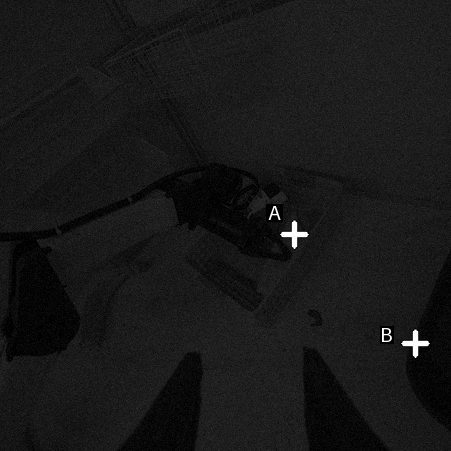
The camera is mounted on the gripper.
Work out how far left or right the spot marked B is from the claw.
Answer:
right by 20.6 centimeters
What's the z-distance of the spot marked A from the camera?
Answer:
approximately 51.9 centimeters
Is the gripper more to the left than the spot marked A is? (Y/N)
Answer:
Y
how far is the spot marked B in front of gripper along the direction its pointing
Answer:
approximately 14.6 centimeters
